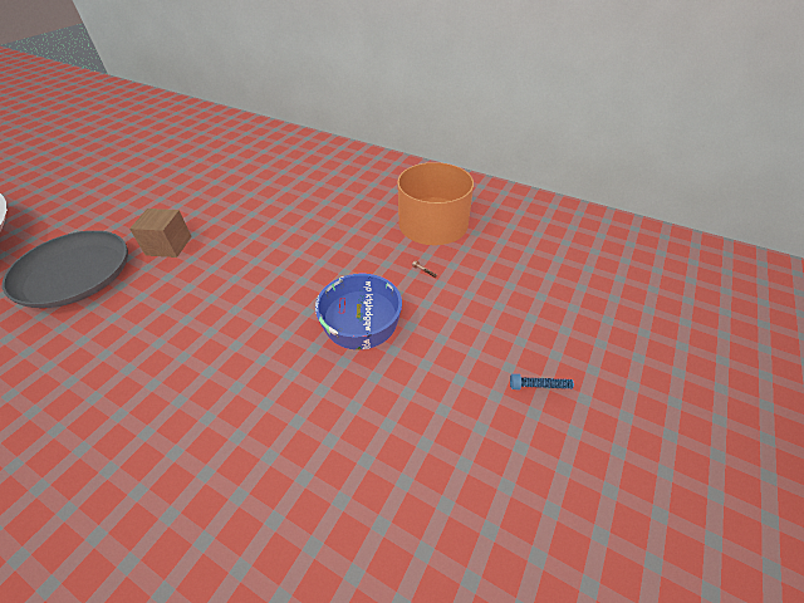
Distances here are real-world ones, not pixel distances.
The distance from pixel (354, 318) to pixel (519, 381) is 0.11 meters.
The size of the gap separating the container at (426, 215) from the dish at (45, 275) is 0.21 meters.
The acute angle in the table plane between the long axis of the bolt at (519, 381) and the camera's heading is 86 degrees.
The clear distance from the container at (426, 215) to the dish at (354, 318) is 0.06 meters.
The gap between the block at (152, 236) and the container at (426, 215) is 0.17 meters.
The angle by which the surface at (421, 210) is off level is 90 degrees.
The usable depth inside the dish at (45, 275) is 0.01 meters.
